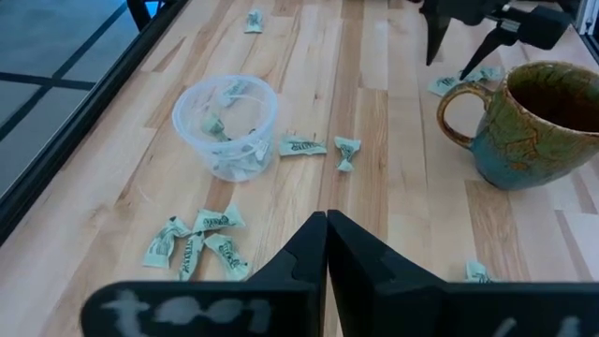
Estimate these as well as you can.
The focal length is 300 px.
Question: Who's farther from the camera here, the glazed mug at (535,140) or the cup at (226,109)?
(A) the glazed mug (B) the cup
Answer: (B)

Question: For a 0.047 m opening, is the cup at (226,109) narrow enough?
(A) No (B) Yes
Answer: (A)

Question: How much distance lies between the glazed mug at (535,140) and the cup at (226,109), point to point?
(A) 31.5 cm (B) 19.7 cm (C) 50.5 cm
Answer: (A)

